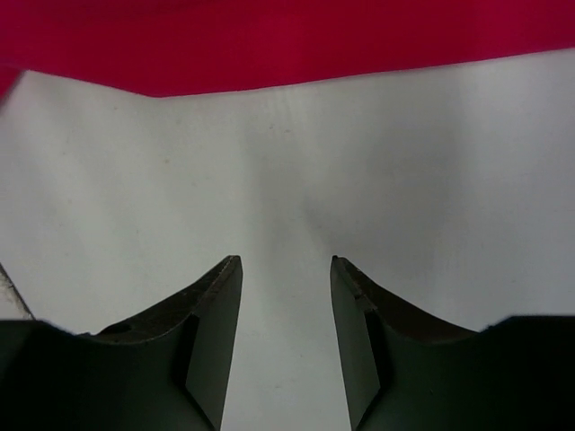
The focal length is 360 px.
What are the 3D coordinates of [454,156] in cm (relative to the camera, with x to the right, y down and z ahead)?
(7.7, -2.6, 15.9)

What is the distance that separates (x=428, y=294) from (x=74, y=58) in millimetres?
226

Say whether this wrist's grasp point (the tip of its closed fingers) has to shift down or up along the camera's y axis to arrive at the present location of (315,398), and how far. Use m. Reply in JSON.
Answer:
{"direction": "down", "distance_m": 0.115}

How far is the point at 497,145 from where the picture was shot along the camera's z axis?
0.152 meters

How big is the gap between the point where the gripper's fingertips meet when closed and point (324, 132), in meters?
0.066

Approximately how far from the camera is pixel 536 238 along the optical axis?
6.49 inches

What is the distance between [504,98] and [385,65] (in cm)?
5.0

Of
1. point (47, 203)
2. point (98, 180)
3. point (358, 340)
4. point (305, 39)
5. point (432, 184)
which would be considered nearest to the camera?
point (358, 340)

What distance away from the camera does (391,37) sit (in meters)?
0.136

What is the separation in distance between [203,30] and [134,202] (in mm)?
117

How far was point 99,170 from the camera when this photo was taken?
0.219 m

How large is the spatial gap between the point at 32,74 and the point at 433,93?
21.7cm

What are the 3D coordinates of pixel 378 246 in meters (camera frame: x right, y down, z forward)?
(0.050, 0.017, 0.190)

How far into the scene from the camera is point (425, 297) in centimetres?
19.6

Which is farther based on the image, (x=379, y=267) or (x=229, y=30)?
(x=379, y=267)

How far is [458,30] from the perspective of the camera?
13.1 centimetres

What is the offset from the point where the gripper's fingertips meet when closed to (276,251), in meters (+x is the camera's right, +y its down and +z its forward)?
(-0.005, 0.002, 0.061)

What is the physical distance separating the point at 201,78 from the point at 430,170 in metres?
0.117

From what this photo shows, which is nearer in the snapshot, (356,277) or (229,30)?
(356,277)

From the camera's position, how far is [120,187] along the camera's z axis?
22.1 cm

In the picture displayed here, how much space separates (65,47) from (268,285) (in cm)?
17.1

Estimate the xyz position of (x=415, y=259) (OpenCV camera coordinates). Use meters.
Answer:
(0.069, 0.024, 0.187)

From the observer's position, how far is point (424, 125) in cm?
15.6

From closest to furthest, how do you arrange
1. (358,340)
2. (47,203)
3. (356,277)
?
(358,340)
(356,277)
(47,203)

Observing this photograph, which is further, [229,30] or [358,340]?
[229,30]

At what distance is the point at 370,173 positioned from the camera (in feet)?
0.567

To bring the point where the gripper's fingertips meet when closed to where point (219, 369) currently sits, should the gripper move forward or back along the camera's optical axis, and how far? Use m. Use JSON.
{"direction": "back", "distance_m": 0.040}
